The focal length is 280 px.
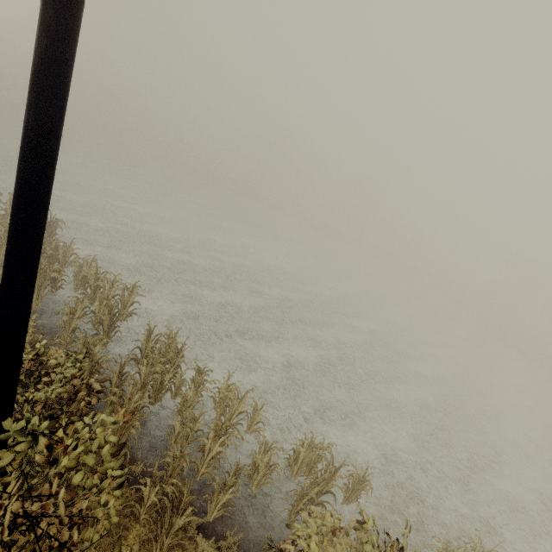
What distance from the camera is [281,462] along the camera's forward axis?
8234 millimetres

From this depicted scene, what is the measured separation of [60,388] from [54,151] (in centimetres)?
424

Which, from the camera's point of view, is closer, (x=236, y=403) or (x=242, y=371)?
(x=236, y=403)

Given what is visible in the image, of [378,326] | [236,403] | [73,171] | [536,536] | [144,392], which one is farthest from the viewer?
[73,171]

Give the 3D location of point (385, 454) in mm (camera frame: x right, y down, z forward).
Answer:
(4003, 6565, 10125)

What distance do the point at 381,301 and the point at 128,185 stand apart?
31.7 meters

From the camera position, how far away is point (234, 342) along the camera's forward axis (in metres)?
12.6

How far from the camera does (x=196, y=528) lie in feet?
19.5

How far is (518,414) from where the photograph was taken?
17.8 m

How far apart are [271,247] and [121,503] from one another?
30329 millimetres

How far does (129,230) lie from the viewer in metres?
19.9

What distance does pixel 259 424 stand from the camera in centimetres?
916

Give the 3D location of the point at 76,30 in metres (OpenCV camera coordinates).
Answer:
(-1.51, -1.85, 2.08)

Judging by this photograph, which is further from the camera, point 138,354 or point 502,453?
point 502,453

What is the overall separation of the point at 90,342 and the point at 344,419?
9.33m

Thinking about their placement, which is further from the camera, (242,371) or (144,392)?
(242,371)

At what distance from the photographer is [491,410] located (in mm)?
16656

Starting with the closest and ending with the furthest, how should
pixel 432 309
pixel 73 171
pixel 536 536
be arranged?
1. pixel 536 536
2. pixel 73 171
3. pixel 432 309

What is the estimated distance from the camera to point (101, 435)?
3645 millimetres
